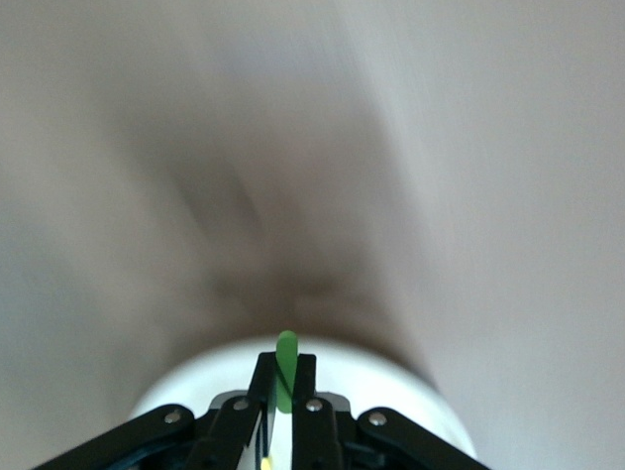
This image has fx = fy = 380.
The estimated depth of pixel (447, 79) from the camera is 17.0 cm.
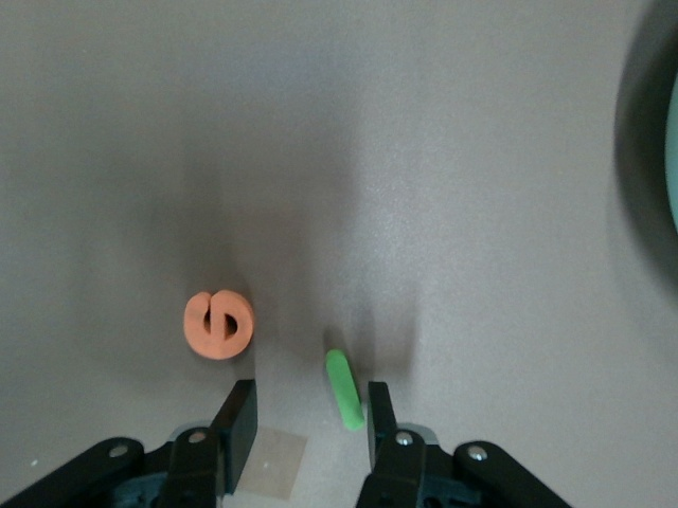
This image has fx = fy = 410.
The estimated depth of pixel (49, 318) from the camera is 15.5 cm.
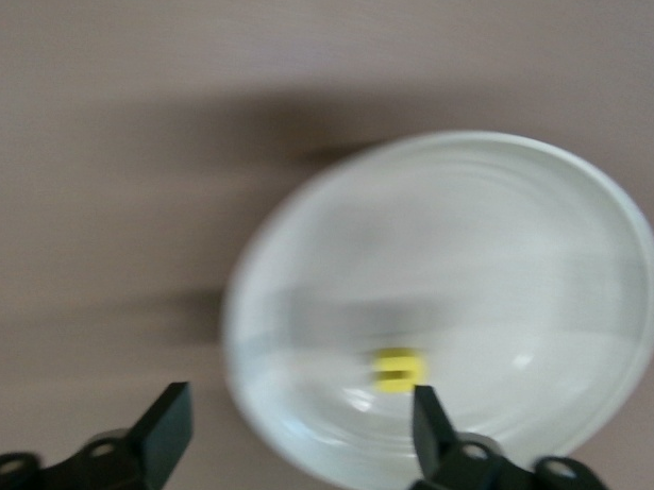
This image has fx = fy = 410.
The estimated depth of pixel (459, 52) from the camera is 16.8 cm.
